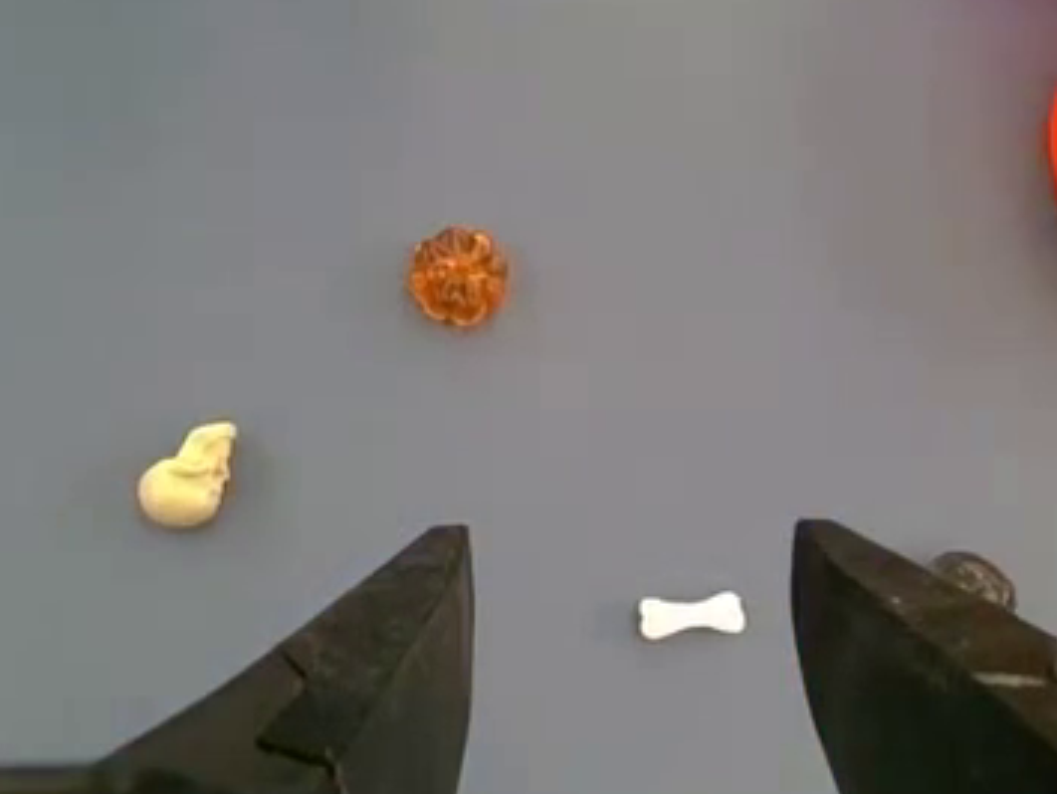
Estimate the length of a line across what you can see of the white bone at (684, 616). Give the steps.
True size ≈ 2.6 cm
Edges: (636, 620), (743, 612)
Size in pixels = sqrt((743 - 636)^2 + (620 - 612)^2) = 107 px
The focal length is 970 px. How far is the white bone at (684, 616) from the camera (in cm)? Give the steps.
Distance from the camera = focal length * true size / size in pixels = 970 * 2.6 / 107 = 23.6 cm
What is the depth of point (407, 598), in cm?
8.5
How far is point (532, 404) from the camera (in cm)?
23.1
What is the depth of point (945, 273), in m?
0.27
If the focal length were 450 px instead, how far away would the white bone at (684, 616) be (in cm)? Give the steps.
Distance from the camera = focal length * true size / size in pixels = 450 * 2.6 / 107 = 10.9 cm
